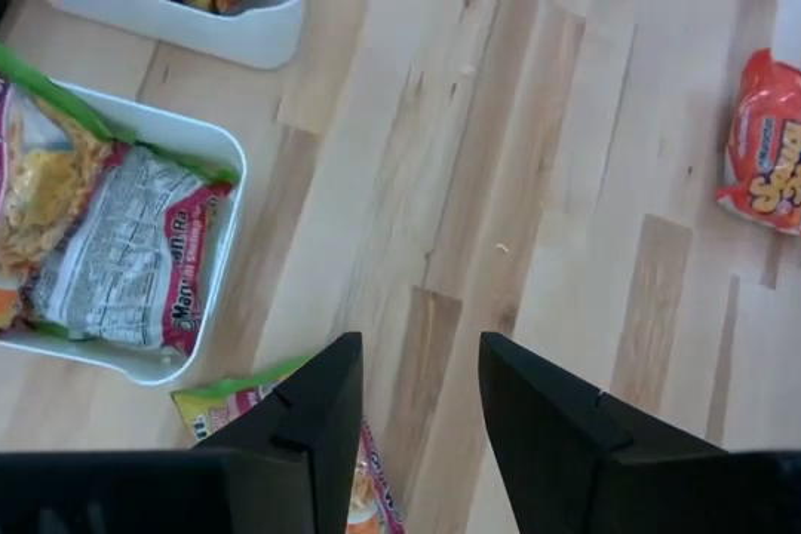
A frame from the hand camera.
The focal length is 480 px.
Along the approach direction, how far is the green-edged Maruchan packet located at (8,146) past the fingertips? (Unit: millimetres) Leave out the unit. 133
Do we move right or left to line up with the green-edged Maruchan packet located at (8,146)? left
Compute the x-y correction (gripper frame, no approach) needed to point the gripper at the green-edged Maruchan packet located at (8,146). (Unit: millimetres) 184 to the left and 34 up
